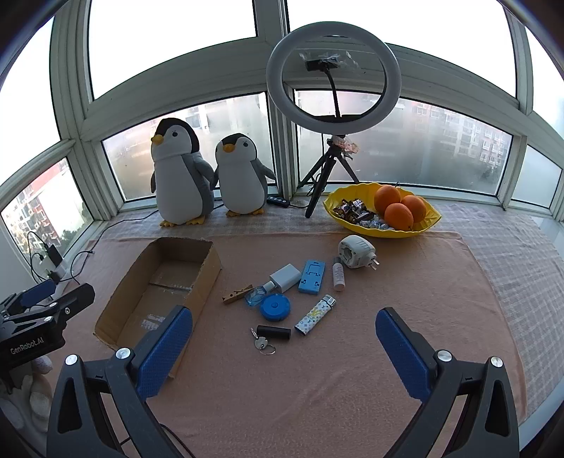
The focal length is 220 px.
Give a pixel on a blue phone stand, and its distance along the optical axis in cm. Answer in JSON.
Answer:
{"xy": [312, 277], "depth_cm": 39.1}

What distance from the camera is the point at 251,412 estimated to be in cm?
22.7

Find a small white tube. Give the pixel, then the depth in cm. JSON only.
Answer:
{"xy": [338, 273], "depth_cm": 37.7}

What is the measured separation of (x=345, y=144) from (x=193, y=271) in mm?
423

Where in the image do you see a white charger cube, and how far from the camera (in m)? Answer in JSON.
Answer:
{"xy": [284, 277], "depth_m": 0.379}

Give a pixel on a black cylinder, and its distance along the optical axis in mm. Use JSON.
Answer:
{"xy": [274, 332], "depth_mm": 308}

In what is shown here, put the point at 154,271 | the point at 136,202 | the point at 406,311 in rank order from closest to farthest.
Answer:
the point at 406,311, the point at 154,271, the point at 136,202

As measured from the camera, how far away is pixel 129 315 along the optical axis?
0.341 m

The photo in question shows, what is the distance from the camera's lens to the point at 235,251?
47.2cm

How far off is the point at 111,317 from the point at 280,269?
13.51 inches

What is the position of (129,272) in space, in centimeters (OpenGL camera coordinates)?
(-30.9, -5.5, -35.8)

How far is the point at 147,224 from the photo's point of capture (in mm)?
602

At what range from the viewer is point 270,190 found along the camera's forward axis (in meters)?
0.638

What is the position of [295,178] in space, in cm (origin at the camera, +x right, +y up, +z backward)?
(3.4, 18.7, -59.1)

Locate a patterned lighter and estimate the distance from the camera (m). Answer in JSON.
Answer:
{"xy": [316, 314], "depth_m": 0.329}

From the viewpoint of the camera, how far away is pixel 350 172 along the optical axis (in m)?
0.544

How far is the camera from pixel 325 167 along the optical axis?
1.597 ft

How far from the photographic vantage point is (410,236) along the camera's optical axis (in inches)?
17.95

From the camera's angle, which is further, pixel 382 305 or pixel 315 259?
pixel 315 259

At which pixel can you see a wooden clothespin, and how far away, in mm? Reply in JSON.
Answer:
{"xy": [238, 295], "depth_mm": 370}

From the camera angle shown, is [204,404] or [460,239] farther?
[460,239]

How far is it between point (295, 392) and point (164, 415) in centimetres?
20.4

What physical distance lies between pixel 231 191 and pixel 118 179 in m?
0.532
